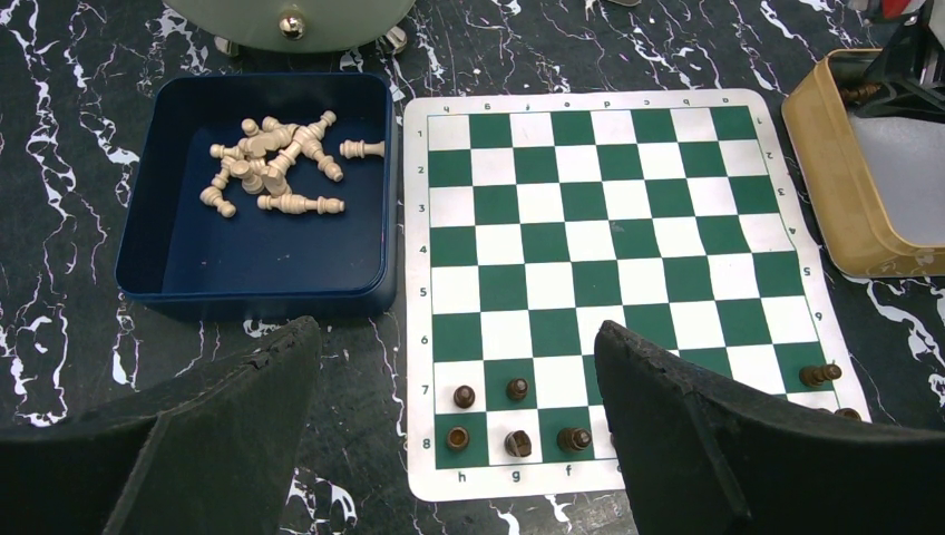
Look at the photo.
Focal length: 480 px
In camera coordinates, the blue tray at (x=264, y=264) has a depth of 38cm.
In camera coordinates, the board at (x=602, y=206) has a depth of 40cm.
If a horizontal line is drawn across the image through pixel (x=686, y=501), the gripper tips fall above it.
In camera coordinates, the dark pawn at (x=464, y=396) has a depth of 33cm.
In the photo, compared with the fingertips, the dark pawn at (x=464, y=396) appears lower.
